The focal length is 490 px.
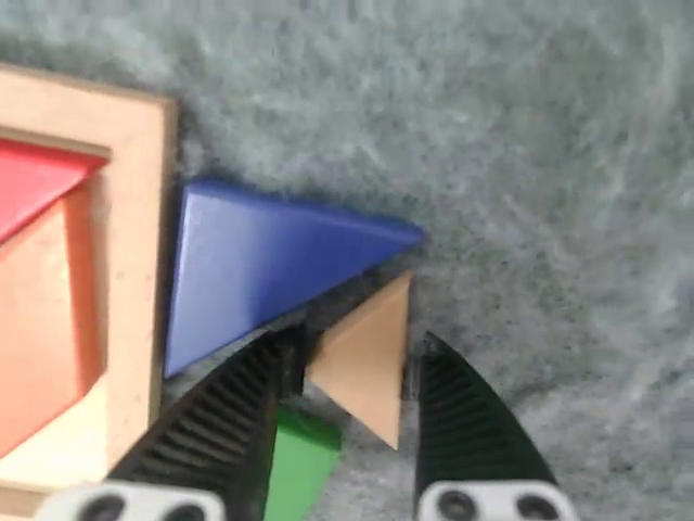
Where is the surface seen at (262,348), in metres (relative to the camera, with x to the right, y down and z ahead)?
(-0.021, 0.019, 0.107)

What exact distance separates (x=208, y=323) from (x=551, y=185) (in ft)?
0.255

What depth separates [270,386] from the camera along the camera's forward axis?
99mm

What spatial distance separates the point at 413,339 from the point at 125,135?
7.4 centimetres

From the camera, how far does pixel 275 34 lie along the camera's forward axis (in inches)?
3.52

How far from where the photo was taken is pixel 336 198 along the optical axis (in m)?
0.101

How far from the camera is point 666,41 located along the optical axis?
8.9cm

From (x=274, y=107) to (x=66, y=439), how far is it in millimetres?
101

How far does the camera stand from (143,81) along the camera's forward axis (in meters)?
0.093

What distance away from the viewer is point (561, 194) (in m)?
0.101

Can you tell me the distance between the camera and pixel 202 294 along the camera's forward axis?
0.104 m

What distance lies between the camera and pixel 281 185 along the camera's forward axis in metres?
0.100

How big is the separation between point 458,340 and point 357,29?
70 millimetres

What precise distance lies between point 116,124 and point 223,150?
19mm

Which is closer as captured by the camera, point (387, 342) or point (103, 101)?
point (103, 101)

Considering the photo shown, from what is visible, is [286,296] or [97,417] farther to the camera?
[97,417]

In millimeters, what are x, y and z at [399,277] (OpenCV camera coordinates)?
(9, 4, 108)

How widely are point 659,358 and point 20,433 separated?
15.2 centimetres

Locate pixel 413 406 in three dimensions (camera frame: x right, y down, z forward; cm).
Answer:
(1.4, 3.7, 12.4)

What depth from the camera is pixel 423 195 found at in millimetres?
101

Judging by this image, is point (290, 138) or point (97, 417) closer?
point (290, 138)
